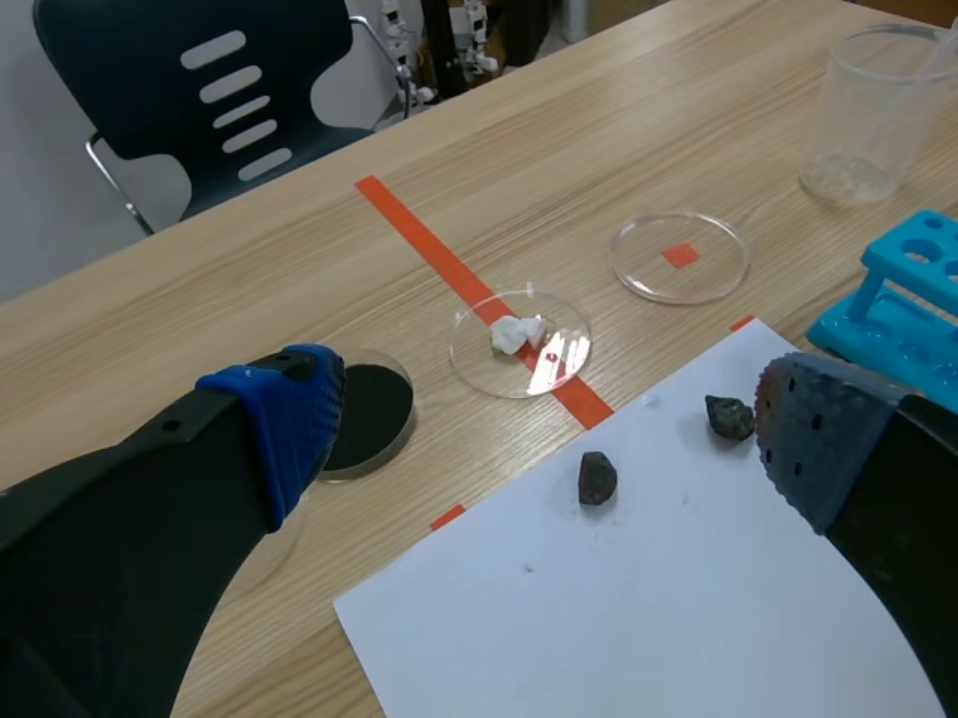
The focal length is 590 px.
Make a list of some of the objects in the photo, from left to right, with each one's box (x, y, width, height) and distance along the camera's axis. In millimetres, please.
- dark plastic chair: [34, 0, 376, 233], 964 mm
- round black dish: [319, 363, 96, 117], 358 mm
- white paper sheet: [335, 320, 608, 398], 283 mm
- clear glass dish: [449, 283, 144, 115], 371 mm
- white crumpled tissue: [489, 316, 57, 39], 368 mm
- black rock: [578, 452, 39, 54], 296 mm
- clear glass dish: [611, 212, 139, 93], 408 mm
- black rock: [705, 395, 49, 46], 308 mm
- clear plastic cup: [799, 24, 159, 178], 371 mm
- blue test tube rack: [808, 211, 150, 200], 332 mm

